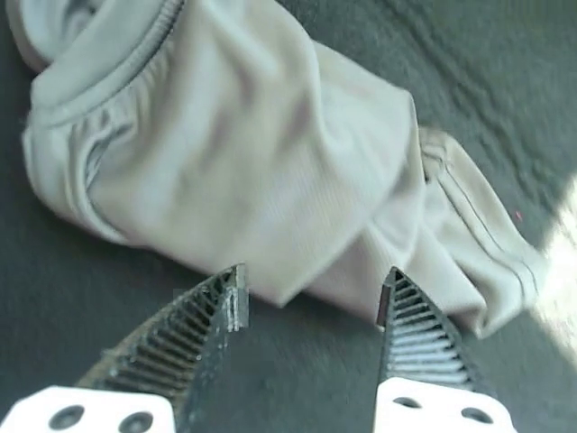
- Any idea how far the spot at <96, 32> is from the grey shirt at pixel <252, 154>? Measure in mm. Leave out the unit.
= 77
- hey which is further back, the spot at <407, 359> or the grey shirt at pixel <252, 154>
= grey shirt at pixel <252, 154>
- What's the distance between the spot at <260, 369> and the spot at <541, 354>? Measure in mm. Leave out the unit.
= 115
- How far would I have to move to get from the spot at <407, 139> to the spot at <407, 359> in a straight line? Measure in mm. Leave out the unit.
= 104
